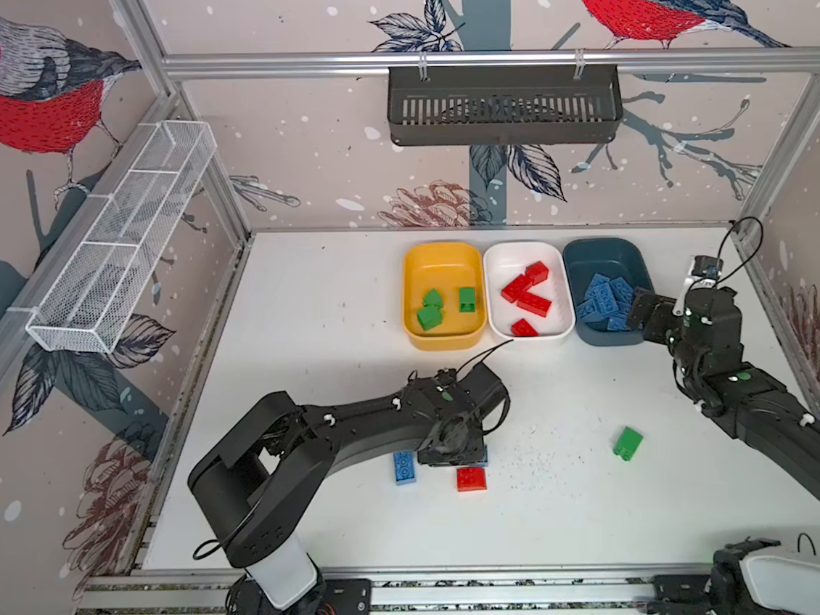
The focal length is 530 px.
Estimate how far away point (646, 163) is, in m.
1.152
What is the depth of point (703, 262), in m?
0.734
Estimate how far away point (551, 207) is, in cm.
124.5
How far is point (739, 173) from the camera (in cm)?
117.2
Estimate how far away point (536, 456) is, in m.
0.892
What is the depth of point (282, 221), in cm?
126.4
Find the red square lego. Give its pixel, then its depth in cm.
(537, 272), 111.5 cm
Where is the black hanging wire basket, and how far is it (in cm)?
(574, 111), 107.8 cm
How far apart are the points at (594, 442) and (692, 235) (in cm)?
57.9
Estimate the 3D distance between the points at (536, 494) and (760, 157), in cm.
84.7
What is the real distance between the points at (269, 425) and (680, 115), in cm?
96.8
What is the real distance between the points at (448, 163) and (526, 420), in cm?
56.2
